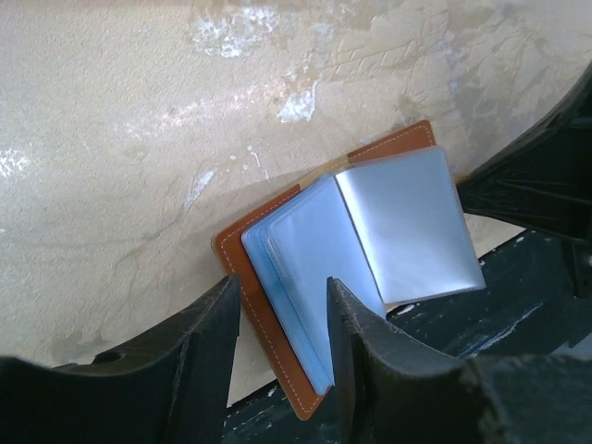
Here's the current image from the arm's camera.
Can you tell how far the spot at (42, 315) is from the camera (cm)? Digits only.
15.7
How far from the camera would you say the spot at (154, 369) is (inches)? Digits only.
2.4
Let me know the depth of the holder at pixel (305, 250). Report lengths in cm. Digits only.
17.7
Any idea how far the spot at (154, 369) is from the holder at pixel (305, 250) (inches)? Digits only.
4.7
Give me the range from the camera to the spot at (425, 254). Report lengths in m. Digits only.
0.198
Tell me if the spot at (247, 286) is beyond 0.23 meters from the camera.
no
